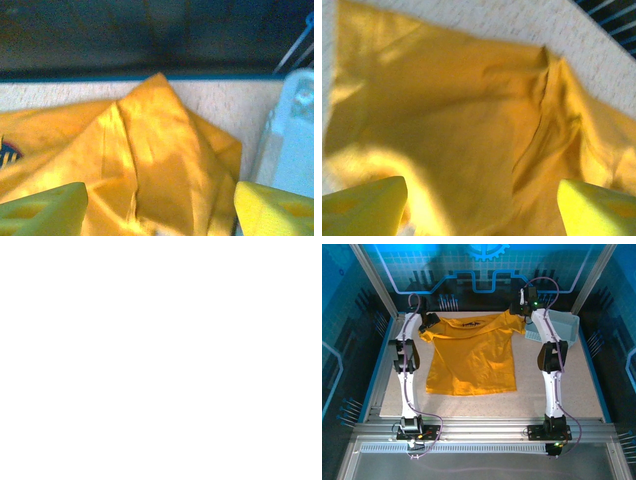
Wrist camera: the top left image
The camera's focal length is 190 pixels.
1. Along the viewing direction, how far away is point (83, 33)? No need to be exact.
22 centimeters
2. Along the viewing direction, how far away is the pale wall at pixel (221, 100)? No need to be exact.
25 centimeters
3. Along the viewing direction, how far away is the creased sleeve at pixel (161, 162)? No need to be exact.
22 centimeters
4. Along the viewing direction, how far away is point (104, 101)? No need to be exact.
27 centimeters
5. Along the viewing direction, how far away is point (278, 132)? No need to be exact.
15 centimeters
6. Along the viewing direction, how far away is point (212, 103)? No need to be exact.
25 centimeters
